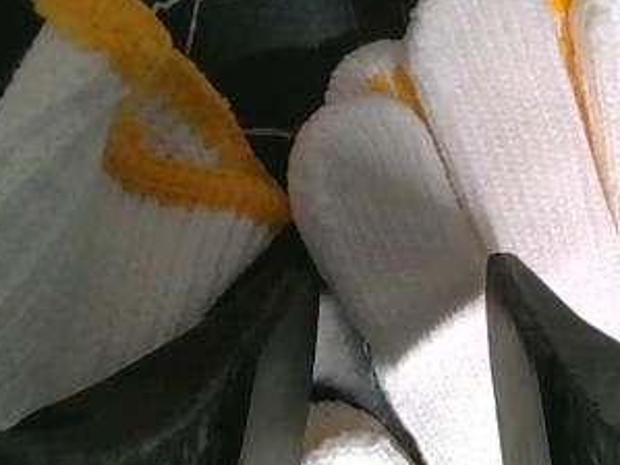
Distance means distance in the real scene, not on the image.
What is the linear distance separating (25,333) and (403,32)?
0.083 metres

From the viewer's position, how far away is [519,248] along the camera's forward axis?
0.150 m

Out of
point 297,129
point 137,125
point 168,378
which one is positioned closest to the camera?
point 168,378

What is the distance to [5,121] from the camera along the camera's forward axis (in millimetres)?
87

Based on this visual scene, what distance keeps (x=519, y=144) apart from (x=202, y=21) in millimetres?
59

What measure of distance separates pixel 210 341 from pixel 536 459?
41 millimetres

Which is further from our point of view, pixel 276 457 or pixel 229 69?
pixel 229 69

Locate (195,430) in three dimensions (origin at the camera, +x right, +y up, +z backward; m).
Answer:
(-0.010, -0.017, -0.073)

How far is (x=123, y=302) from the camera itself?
0.121 m

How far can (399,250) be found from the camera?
0.143 m

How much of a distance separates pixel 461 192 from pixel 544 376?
61mm

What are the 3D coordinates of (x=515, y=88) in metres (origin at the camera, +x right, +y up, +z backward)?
(0.036, 0.025, -0.139)

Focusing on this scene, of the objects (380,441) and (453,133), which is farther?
(380,441)

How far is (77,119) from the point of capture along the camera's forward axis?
8.8 cm

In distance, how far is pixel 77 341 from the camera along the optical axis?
111 millimetres

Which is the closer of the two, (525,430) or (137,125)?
(525,430)

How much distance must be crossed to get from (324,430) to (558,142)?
6.9cm

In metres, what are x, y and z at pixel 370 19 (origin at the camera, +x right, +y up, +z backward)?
(0.011, 0.038, -0.142)

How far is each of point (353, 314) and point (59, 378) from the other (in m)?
0.055

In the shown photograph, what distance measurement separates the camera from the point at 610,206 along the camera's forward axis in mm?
156

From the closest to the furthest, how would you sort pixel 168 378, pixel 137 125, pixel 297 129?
pixel 168 378 < pixel 137 125 < pixel 297 129

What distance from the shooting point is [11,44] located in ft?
0.416

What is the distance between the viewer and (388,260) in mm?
143
